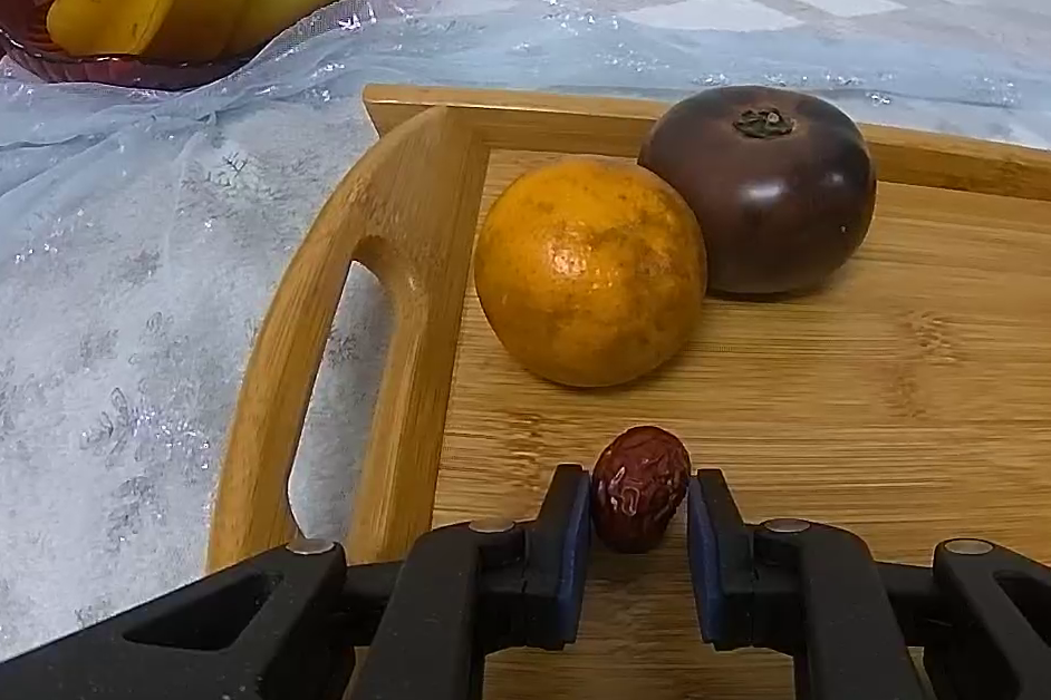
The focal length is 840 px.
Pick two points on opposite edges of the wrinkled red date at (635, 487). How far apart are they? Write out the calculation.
True size ≈ 2.6 cm
Endpoints: (605, 545), (666, 431)
Size in the image = sqrt((666 - 605)^2 + (545 - 431)^2) = 129 px
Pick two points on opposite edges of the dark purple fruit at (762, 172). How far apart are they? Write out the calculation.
True size ≈ 6.2 cm
Endpoints: (717, 87), (823, 285)
Size in the image = sqrt((823 - 717)^2 + (285 - 87)^2) = 225 px
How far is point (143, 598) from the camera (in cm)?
15.0
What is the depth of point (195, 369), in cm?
19.8
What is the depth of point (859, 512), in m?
0.185
